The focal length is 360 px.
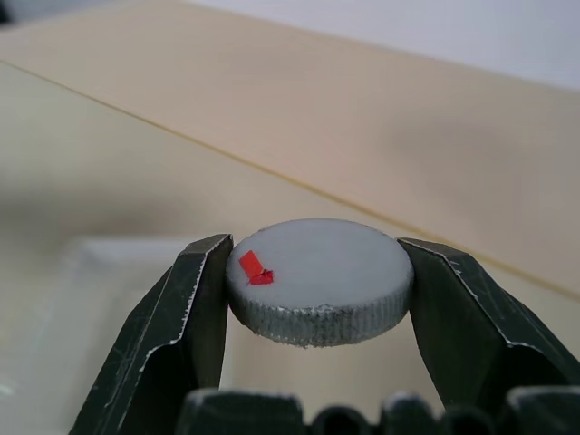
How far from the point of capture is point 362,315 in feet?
0.241

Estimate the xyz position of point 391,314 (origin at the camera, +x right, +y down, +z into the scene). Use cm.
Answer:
(2.3, 2.1, 7.8)

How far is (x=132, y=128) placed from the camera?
0.397 meters

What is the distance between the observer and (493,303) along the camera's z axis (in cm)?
6.4

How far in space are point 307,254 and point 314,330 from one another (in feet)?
0.079

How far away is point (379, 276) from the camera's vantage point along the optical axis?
82mm

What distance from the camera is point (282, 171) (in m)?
0.346

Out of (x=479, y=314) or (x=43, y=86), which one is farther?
(x=43, y=86)

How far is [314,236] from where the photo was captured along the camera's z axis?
0.101m

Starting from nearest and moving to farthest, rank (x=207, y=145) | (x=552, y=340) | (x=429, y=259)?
(x=552, y=340)
(x=429, y=259)
(x=207, y=145)

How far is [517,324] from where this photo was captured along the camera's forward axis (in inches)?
2.40

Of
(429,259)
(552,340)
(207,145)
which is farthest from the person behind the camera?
(207,145)

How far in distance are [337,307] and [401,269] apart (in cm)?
2.2

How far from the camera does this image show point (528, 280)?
0.851 feet

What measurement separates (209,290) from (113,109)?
425 millimetres

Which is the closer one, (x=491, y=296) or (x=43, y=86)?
(x=491, y=296)

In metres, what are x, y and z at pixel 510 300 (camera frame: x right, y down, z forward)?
(0.041, 0.015, 0.065)

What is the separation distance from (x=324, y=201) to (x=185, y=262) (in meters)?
0.246

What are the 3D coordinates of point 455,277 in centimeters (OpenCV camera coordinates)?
(3.3, 1.2, 7.0)

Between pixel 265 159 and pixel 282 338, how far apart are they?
0.299 m

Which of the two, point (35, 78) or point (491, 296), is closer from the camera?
point (491, 296)

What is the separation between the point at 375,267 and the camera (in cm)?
8.6

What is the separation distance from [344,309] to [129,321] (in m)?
0.041
